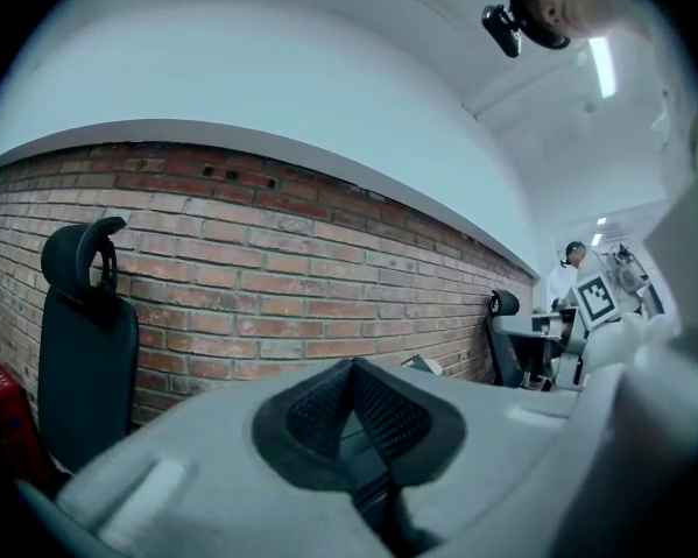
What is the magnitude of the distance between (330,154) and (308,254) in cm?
27.9

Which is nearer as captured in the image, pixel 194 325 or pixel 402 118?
pixel 194 325

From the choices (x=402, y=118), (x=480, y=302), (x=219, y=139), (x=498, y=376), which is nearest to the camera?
(x=219, y=139)

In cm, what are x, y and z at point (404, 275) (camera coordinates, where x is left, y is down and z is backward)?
(-20.9, -1.3, -63.9)

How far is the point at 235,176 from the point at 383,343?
0.694 m

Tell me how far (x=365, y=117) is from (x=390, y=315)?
0.677m

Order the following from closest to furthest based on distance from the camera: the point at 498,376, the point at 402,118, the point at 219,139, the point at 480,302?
the point at 219,139
the point at 402,118
the point at 498,376
the point at 480,302

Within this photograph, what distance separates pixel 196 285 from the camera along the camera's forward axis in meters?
0.358

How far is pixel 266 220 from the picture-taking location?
1.463 feet

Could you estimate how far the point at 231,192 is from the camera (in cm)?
40.6

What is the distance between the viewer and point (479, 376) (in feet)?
2.834

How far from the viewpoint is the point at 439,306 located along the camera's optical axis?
0.715 meters

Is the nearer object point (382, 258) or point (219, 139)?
point (219, 139)

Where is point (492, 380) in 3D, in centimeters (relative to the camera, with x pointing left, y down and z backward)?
(-103.2, 74.3, -95.7)

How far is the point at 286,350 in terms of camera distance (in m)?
0.440

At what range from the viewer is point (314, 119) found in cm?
37.1

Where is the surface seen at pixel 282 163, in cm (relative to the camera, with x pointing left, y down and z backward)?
(20.7, -35.6, -46.8)

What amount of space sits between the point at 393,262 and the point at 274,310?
1.386ft

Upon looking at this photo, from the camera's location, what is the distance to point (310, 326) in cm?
47.5

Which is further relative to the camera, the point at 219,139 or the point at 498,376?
the point at 498,376

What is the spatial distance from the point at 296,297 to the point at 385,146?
21.07 inches

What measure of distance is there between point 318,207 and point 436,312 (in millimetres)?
623

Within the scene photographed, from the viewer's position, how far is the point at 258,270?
1.409 ft
